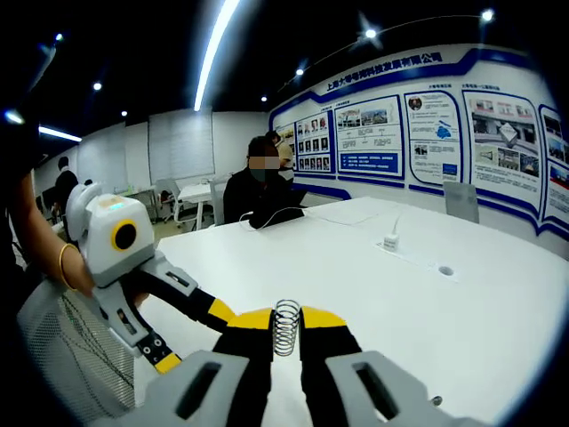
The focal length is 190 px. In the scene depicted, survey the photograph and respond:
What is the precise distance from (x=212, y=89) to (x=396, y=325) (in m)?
4.63

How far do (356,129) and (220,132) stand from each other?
330.8 cm

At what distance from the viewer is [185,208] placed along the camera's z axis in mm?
2349

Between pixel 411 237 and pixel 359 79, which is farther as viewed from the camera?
pixel 359 79

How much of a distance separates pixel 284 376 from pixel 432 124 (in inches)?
91.27

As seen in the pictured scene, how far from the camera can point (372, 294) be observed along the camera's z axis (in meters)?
0.29

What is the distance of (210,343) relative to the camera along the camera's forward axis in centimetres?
20.4

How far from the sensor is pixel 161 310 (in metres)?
0.26

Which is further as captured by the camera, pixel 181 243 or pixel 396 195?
pixel 396 195

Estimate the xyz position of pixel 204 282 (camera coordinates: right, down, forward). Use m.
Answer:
(-0.177, 0.132, 0.352)

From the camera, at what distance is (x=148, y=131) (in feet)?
10.30

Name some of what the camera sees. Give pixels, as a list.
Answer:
- spring [284, 326]

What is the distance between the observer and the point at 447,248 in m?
0.40

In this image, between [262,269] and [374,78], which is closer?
[262,269]

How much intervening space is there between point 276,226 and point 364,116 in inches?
91.71

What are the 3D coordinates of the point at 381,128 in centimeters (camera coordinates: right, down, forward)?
(120.6, -117.5, 197.6)

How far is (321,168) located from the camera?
127.70 inches

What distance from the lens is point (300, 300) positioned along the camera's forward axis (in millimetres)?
302
